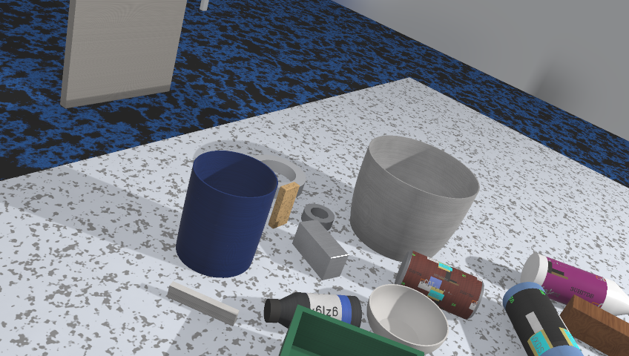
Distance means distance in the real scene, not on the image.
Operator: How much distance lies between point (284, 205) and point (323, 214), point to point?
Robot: approximately 4 in
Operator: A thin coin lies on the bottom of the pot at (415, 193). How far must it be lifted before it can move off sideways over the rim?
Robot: approximately 6 in
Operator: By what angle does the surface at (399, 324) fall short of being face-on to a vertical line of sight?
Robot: approximately 1°
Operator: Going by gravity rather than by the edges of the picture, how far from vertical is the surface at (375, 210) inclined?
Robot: approximately 5°
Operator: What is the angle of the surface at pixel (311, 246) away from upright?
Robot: approximately 0°
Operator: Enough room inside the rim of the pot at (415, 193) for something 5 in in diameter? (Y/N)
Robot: Y
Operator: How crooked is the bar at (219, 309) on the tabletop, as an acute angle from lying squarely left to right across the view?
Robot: approximately 15°
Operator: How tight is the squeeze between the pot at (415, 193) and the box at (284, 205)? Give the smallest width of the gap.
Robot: approximately 4 in
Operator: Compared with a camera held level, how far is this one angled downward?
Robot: approximately 28°
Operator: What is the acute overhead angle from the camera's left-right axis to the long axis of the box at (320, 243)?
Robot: approximately 56°
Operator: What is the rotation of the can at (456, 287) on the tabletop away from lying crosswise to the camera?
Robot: approximately 15°
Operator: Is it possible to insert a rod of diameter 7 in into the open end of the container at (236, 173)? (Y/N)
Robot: N
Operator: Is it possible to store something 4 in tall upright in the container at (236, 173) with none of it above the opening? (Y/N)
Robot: Y
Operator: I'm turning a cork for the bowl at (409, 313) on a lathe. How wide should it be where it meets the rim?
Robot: approximately 4 in
